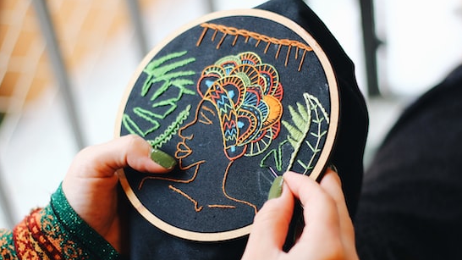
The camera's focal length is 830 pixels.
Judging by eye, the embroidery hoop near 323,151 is 49 centimeters from the camera.
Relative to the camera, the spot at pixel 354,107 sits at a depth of 52 centimeters.
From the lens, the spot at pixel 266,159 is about 51 centimeters away.
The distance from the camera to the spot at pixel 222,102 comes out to 53 centimeters.
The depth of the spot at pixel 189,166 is 52 centimeters.
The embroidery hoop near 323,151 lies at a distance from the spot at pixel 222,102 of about 8 centimeters.
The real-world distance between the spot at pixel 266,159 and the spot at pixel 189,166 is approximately 5 centimeters.
